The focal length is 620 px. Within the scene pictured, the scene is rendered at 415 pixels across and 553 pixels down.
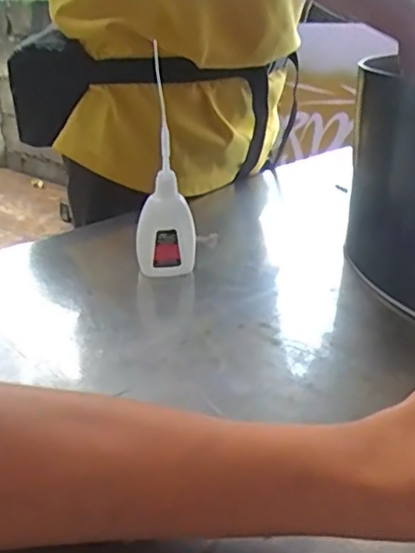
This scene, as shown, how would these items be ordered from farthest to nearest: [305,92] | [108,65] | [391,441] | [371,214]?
[305,92] → [108,65] → [371,214] → [391,441]

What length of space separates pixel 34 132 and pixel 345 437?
569mm

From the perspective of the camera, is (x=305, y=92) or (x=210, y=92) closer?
(x=210, y=92)

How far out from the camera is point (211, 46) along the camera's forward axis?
1.830ft

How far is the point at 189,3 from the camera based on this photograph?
1.744 feet

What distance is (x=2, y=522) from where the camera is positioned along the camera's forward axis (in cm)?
22.2

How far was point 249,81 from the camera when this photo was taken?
63.0 centimetres

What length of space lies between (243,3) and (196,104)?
10.3 centimetres

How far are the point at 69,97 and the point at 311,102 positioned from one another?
1462mm

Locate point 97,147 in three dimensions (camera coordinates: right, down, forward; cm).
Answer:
(-11.3, -13.2, 62.4)

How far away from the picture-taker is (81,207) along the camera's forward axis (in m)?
0.663

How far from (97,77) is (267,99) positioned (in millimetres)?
182

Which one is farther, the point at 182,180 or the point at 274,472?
the point at 182,180

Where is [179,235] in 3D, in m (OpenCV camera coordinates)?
(-0.021, -0.031, 0.463)

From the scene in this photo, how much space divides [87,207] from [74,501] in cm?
47.7

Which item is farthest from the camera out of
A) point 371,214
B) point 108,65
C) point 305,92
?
point 305,92

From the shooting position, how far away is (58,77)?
0.642 metres

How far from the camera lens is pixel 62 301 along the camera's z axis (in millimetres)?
438

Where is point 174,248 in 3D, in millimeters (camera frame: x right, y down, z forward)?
(-25, -21, 466)

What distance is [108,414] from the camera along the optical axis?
225 mm

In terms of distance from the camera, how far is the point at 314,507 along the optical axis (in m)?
0.205
